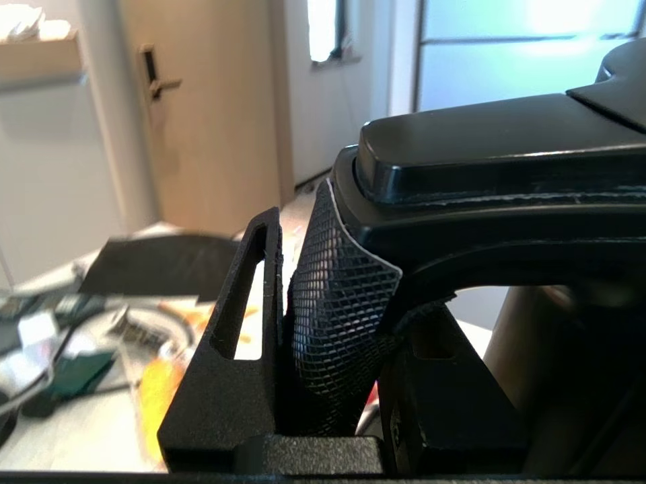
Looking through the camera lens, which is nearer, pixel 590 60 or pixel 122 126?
pixel 590 60

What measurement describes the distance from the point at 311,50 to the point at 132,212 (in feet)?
6.865

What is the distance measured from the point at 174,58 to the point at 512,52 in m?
1.586

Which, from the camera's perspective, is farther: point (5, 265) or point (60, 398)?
point (5, 265)

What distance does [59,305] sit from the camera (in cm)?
66.3

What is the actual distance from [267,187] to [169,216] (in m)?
0.856

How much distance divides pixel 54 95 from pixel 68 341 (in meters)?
1.402

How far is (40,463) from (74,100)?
1649 mm

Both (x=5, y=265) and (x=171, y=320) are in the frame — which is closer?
(x=171, y=320)

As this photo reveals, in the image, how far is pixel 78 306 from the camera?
66.2cm

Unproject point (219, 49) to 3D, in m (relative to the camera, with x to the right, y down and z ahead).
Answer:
(-0.584, -1.086, 2.418)

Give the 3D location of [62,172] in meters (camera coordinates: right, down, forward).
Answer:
(-1.080, -0.290, 1.717)

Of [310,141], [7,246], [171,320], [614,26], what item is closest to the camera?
[171,320]

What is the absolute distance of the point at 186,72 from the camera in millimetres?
2261

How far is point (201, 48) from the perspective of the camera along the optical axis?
230.9 centimetres

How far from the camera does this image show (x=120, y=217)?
201.8 cm

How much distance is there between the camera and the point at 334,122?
400.2 cm

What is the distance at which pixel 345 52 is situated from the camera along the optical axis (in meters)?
3.944

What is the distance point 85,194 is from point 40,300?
1.317 m

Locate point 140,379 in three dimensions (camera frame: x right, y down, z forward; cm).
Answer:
(-23.4, 17.6, 53.5)

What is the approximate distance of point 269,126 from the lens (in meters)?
2.951

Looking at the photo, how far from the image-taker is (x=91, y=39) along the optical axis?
6.164ft

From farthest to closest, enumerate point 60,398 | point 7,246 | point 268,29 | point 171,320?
1. point 268,29
2. point 7,246
3. point 171,320
4. point 60,398
